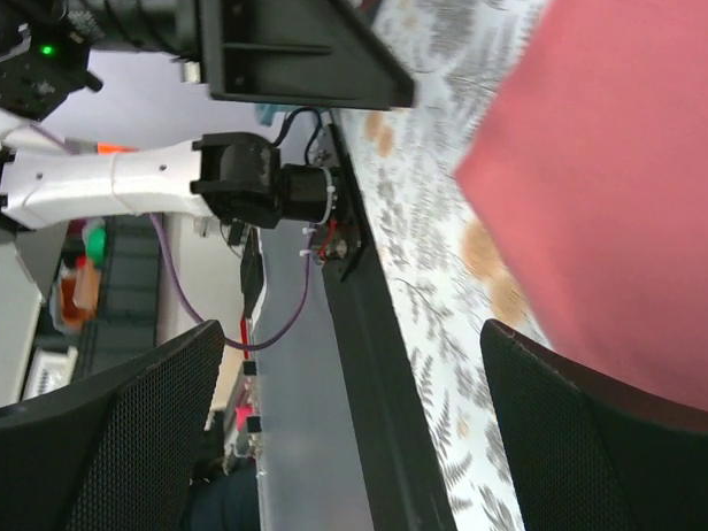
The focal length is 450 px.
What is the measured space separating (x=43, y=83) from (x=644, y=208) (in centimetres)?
32.2

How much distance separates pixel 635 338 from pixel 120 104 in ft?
2.395

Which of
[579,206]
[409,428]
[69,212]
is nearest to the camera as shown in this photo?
[579,206]

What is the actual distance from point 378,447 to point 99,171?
0.364 meters

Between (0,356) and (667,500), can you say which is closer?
(667,500)

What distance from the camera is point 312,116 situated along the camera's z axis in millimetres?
626

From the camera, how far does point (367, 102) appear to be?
20.2 cm

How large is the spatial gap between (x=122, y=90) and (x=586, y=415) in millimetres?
746

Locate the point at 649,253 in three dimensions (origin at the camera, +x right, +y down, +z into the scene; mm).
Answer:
(112, -5, 169)

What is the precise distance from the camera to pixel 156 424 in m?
0.098

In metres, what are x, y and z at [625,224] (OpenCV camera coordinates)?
(0.108, -0.016, 0.178)

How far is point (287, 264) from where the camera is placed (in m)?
0.693

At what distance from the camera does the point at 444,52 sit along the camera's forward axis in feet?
1.103

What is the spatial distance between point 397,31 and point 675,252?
33.3 centimetres

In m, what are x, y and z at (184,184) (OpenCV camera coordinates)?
(-0.160, -0.077, 0.427)

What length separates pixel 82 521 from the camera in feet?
0.239

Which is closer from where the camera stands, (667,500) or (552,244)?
(667,500)

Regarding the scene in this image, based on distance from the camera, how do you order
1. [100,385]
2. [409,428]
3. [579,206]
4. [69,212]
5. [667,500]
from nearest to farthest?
[667,500] < [100,385] < [579,206] < [409,428] < [69,212]

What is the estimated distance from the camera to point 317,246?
0.552 metres

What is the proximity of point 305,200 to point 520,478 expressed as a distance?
15.75 inches

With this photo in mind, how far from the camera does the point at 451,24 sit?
1.085ft

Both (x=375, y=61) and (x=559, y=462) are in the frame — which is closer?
(x=559, y=462)

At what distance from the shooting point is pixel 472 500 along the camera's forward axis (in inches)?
10.71
